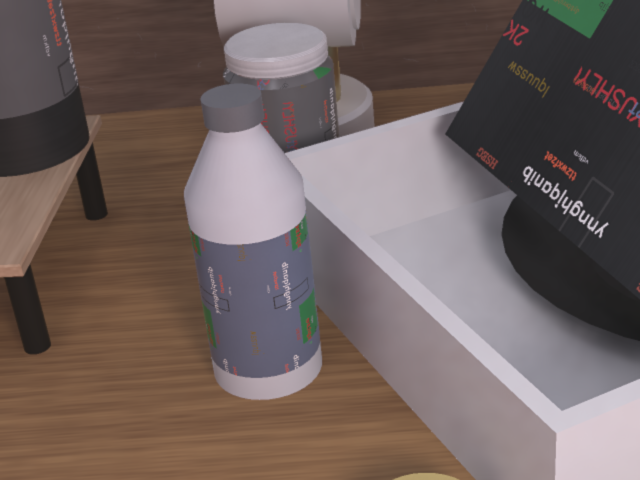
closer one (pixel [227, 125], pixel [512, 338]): pixel [227, 125]
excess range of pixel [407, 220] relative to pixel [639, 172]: 0.171 m
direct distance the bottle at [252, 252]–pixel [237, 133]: 0.060 m
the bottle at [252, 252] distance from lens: 0.552 m
